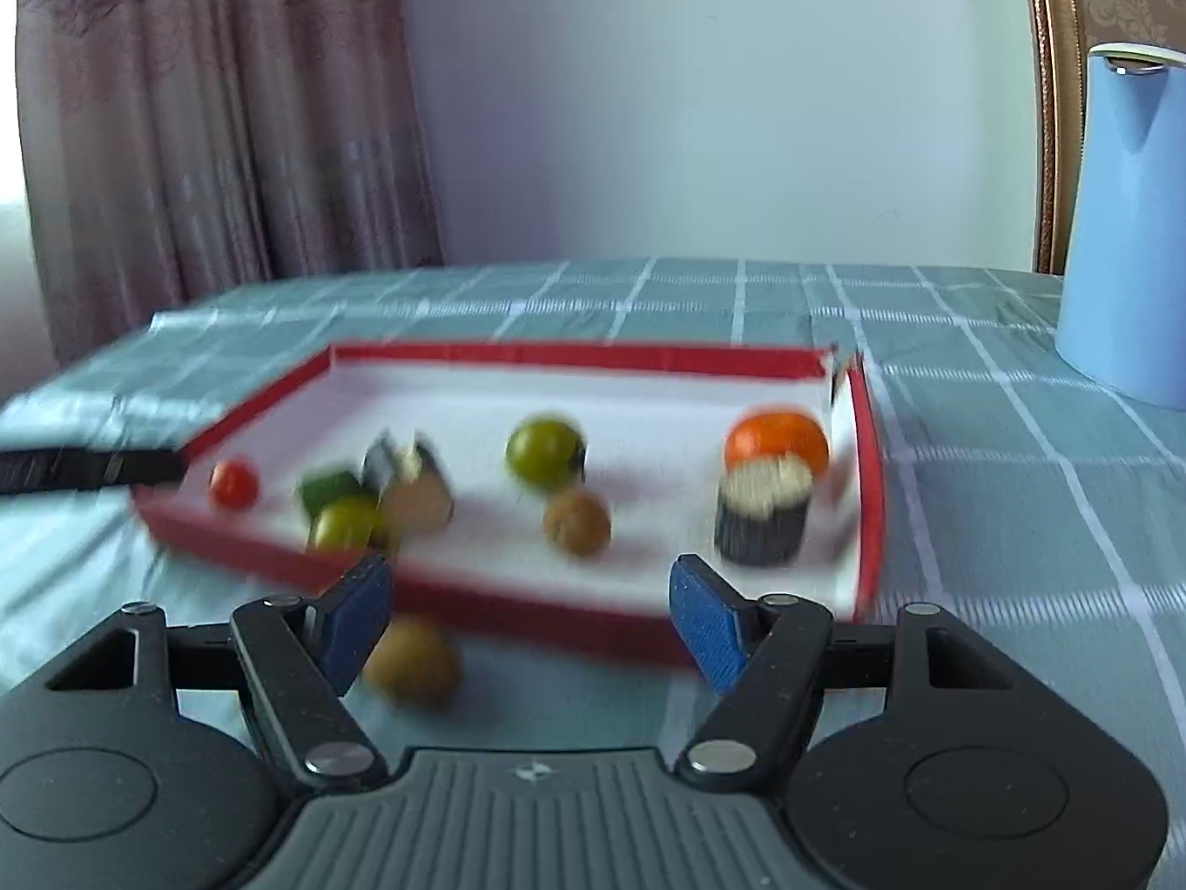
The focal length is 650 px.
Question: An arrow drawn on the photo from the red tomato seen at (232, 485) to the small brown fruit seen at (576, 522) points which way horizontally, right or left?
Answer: right

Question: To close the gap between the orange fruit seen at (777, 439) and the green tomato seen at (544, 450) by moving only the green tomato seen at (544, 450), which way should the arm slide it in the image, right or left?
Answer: right

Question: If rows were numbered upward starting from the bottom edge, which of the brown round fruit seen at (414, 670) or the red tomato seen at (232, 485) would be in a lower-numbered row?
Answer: the brown round fruit

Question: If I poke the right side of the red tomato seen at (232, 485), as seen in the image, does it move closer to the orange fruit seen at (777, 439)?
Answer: no

